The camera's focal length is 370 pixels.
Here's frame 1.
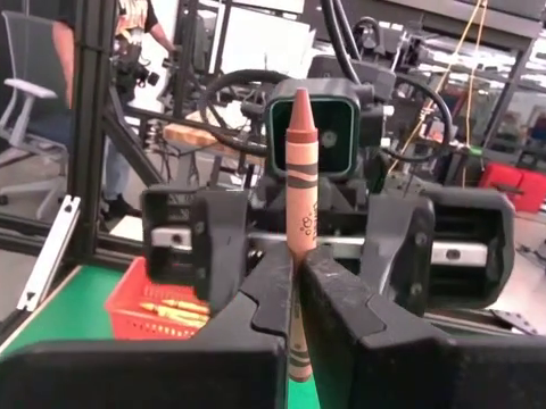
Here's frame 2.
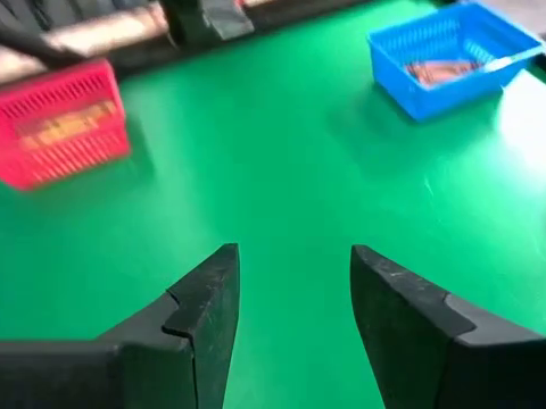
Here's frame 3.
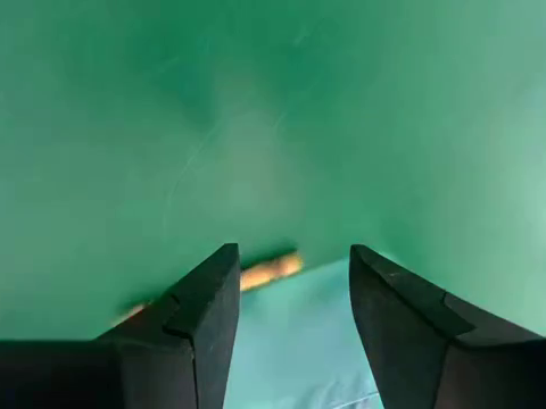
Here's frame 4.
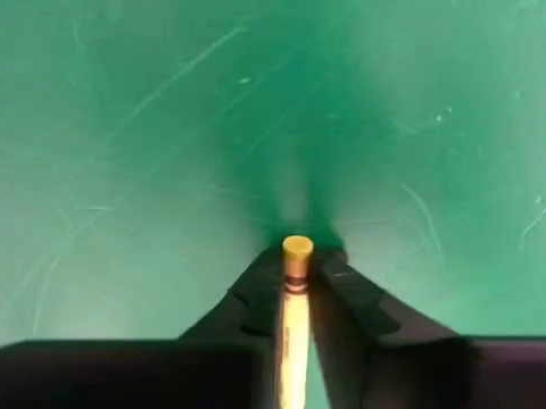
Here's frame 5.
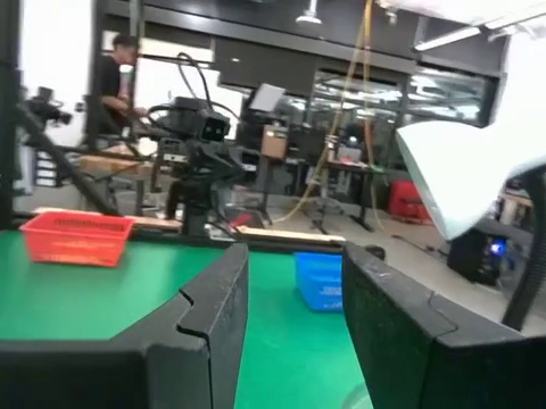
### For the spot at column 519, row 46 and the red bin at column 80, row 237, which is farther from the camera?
the spot at column 519, row 46

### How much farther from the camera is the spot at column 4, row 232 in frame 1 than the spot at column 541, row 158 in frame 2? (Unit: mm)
176 mm

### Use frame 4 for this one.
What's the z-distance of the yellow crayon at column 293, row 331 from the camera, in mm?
99 mm

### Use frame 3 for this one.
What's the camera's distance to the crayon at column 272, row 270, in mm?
175 mm

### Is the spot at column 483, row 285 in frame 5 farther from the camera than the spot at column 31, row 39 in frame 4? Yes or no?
yes

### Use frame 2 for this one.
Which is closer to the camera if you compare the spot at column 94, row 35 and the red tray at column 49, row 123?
the red tray at column 49, row 123

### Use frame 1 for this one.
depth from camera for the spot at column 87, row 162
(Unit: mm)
483 mm

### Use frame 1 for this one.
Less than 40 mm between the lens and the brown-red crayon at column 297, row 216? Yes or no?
no

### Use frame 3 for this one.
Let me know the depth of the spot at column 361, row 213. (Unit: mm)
167 mm

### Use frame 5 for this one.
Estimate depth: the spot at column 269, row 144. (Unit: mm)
4208 mm

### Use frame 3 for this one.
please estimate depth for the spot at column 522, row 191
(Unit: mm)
177 mm

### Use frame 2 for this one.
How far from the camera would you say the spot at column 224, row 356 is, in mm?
82 mm

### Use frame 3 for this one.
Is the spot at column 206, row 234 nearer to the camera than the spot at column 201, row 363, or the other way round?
the spot at column 201, row 363

